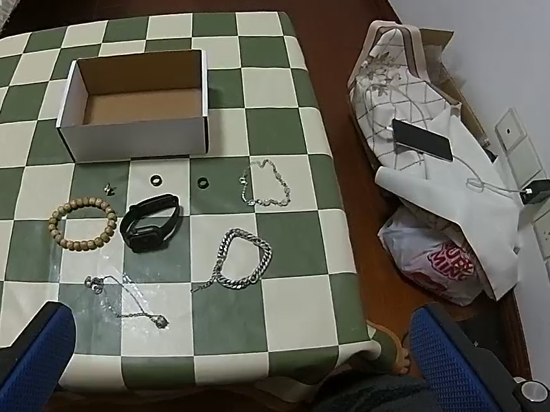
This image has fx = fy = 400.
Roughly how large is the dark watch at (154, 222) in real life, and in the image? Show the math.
Physical span ≈ 7.4 cm
Edges: (121, 234), (181, 214)
Span in pixels = sqrt((181 - 121)^2 + (234 - 214)^2) = 63 px
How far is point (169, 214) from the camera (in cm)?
45.8
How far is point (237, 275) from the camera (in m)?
0.427
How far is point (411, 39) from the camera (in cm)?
86.9
